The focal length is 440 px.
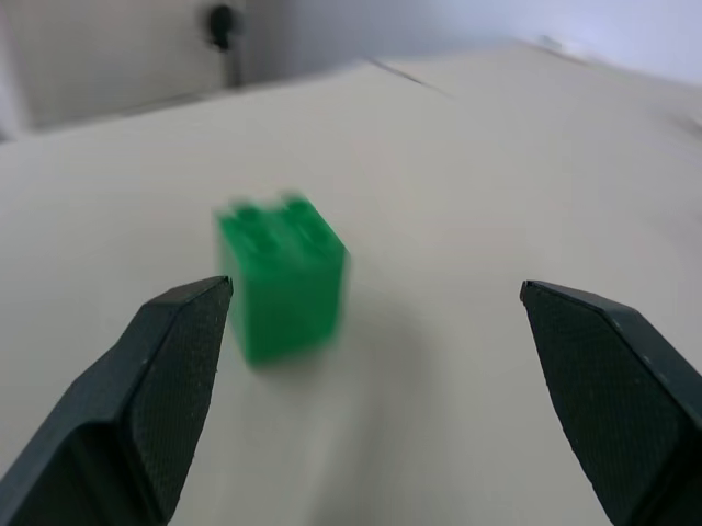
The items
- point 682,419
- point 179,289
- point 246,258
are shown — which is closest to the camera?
point 682,419

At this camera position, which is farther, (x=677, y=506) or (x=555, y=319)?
(x=555, y=319)

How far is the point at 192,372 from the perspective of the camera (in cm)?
7.5

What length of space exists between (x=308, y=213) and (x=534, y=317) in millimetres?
81

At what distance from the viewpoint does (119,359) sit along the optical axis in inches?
2.46

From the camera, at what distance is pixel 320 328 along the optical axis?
5.73 inches

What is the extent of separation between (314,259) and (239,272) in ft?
0.073

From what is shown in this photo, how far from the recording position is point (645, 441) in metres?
0.062

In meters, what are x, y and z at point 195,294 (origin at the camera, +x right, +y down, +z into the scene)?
(-0.029, 0.006, 0.080)

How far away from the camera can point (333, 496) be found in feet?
0.361

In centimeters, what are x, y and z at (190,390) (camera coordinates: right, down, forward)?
(-2.8, 2.2, 7.4)

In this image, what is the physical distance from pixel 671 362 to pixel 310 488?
3.41 inches

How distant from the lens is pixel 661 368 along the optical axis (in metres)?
0.062

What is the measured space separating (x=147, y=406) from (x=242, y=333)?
77mm

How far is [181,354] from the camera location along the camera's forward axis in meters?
0.071

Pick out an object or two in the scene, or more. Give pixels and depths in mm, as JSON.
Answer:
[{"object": "green cube", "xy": [282, 274], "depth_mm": 125}]

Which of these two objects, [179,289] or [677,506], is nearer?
[677,506]

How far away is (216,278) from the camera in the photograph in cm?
9.8
